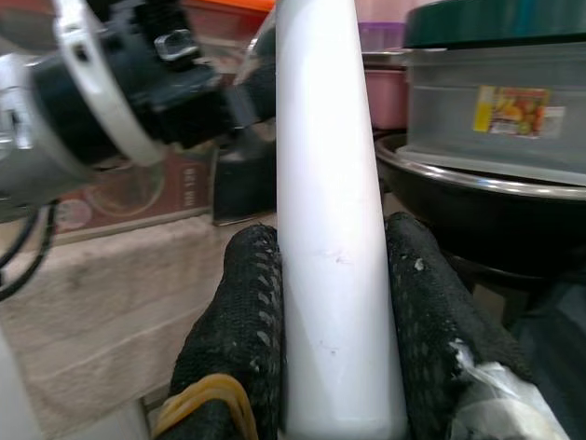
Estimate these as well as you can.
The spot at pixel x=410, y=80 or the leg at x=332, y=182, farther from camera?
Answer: spot at pixel x=410, y=80
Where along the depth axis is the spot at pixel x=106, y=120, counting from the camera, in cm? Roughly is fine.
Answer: 13
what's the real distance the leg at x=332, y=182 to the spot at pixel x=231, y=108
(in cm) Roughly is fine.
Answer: 7
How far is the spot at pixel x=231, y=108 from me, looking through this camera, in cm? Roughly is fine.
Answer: 14
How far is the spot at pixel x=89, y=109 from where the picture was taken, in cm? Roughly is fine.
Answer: 13
